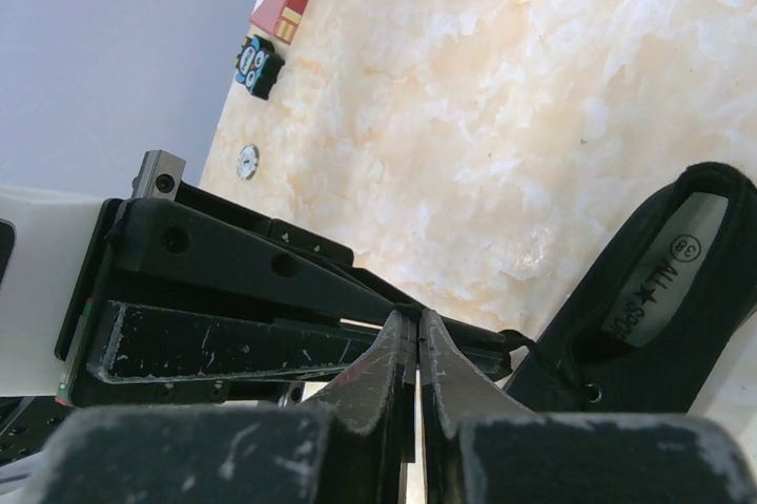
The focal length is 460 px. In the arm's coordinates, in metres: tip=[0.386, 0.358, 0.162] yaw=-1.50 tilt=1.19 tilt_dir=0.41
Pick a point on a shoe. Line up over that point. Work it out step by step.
Shoe: at (696, 231)
Spot straight below the gripper: (554, 328)
Gap right in the image ≈ 0.067 m
Gap up in the image ≈ 0.042 m
Image right, in the arm's axes = (cos(yaw), sin(yaw)) = (cos(-1.50), sin(-1.50)) = (0.071, -0.997)
Image up, in the arm's axes = (-sin(yaw), cos(yaw)) = (0.997, 0.071)
Move = gap right · image right + gap up · image up = 0.067 · (0.071, -0.997) + 0.042 · (0.997, 0.071) = (0.047, -0.064) m
New position = tip + move = (0.386, 0.358) + (0.047, -0.064) = (0.433, 0.294) m
Length of the move = √(0.047² + (-0.064)²) = 0.079 m
Lined up to begin with (within 0.02 m)? 0.079 ≥ 0.02, so no
